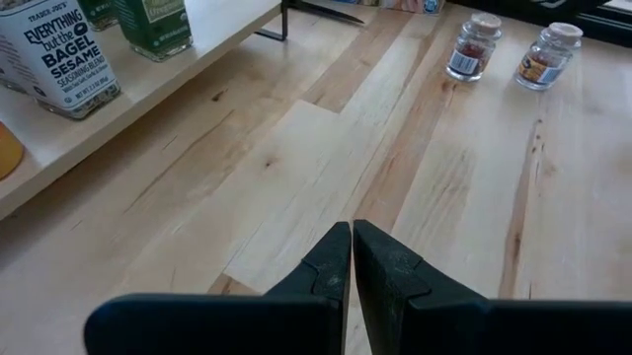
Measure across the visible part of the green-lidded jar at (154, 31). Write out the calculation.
Real span ≈ 5.5 cm
Edge pixels: (122, 31), (190, 31)
Span in pixels = 190 − 122 = 68 px
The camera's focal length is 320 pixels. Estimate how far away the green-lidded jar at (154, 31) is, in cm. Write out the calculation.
Depth = focal length × real span / span in pixels = 320 × 5.5 / 68 = 25.9 cm
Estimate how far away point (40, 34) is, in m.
0.179
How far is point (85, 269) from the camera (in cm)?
20.0
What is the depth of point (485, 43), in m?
0.324
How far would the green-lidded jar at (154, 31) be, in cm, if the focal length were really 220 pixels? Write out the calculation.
Depth = focal length × real span / span in pixels = 220 × 5.5 / 68 = 17.8 cm
